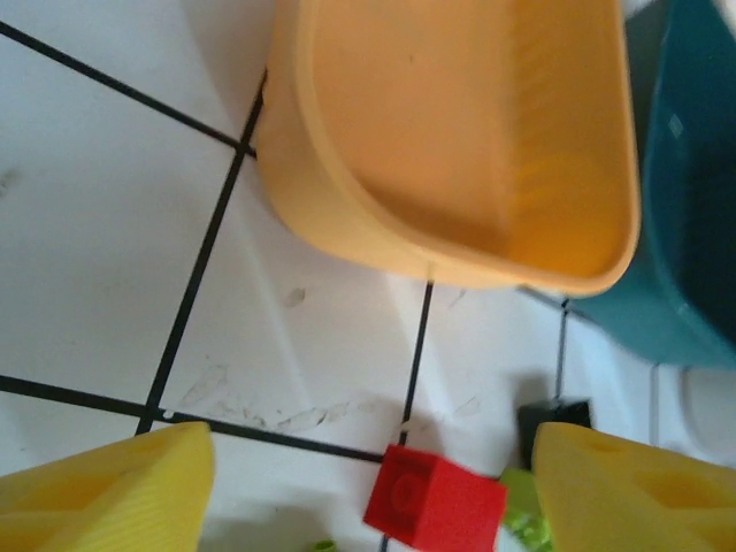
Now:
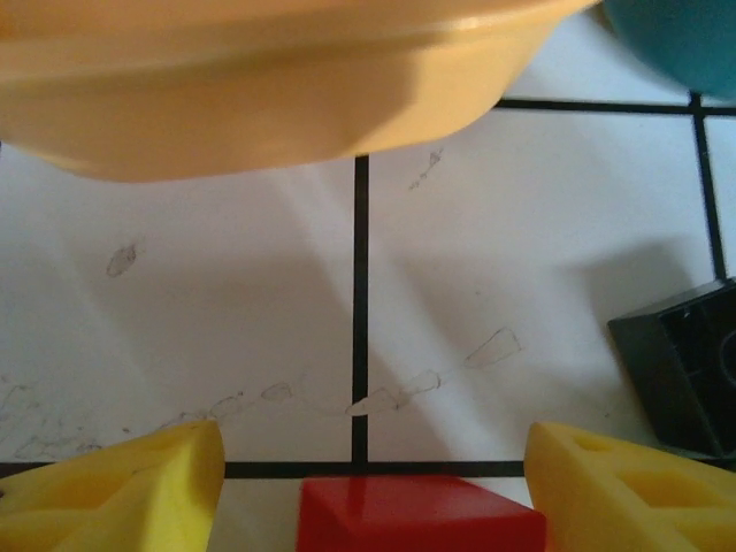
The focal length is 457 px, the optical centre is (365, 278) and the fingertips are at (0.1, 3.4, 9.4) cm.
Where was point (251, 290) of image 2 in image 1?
[365, 339]
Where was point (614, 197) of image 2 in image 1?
[528, 343]
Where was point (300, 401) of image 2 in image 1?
[377, 415]
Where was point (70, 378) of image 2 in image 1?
[250, 368]
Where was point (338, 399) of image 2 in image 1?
[396, 418]
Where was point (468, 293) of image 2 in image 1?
[463, 374]
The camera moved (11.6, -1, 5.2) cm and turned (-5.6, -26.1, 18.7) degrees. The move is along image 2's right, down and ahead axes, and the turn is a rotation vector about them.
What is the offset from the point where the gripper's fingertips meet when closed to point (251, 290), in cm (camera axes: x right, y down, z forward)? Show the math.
Same point in image 1: (365, 339)
Lens distortion: small
With the camera's turn undone = (365, 339) rotated by (5.6, 26.1, -18.7) degrees = (599, 258)
Shift in x = 599 − 251 = 348 px
Pixels from centre = 599 − 365 = 234 px
Depth = (focal length × move right − pixels from centre × move ahead) / shift = (457 × 11.6 − 234 × 5.2) / 348 = (5301.2 − 1216.8) / 348 = 4084.4 / 348 = 11.7 cm
Right of the camera = (x − centre x) × depth / focal length = (251 − 365) × 11.7 / 457 = -2.9 cm
Down from the camera = (y − centre y) × depth / focal length = (290 − 278) × 11.7 / 457 = 0.3 cm
Offset = (right, down, depth) − fingertips = (-2.9, 0.3, 11.7) − (0.1, 3.4, 9.4) = (-3.0, -3.1, 2.3) cm
Between the fingers? no
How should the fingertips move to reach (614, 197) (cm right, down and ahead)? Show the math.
Same point in image 1: (528, 343)
Lens distortion: small
With the camera's turn undone = (528, 343) rotated by (5.6, 26.1, -18.7) degrees = (839, 195)
Shift in x = 839 − 614 = 225 px
Pixels from centre = 839 − 365 = 474 px
Depth = (focal length × move right − pixels from centre × move ahead) / shift = (457 × 11.6 − 474 × 5.2) / 225 = (5301.2 − 2464.8) / 225 = 2836.4 / 225 = 12.6 cm
Right of the camera = (x − centre x) × depth / focal length = (614 − 365) × 12.6 / 457 = 6.9 cm
Down from the camera = (y − centre y) × depth / focal length = (197 − 278) × 12.6 / 457 = -2.2 cm
Offset = (right, down, depth) − fingertips = (6.9, -2.2, 12.6) − (0.1, 3.4, 9.4) = (6.8, -5.6, 3.2) cm
Between the fingers? no
